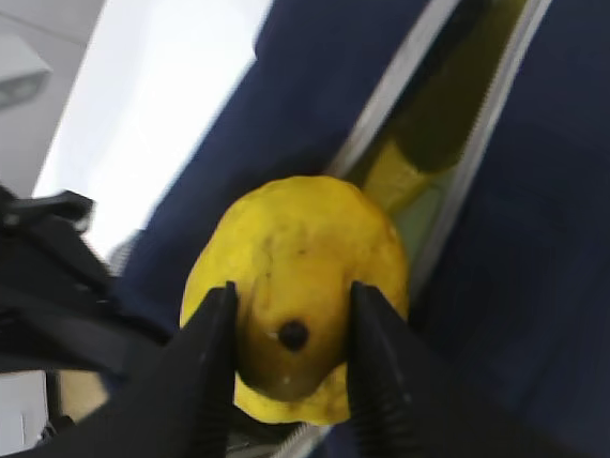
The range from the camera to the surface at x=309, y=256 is 111 mm.
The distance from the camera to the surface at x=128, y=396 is 76 mm.
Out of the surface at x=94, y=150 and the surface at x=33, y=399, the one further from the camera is the surface at x=33, y=399.
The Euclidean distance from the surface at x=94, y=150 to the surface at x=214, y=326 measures 559 mm.
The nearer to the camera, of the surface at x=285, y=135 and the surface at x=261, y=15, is the surface at x=285, y=135.
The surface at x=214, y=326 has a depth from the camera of 96 mm.
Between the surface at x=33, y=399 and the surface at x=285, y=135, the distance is 1686 mm.
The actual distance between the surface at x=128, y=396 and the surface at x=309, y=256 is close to 48 mm.
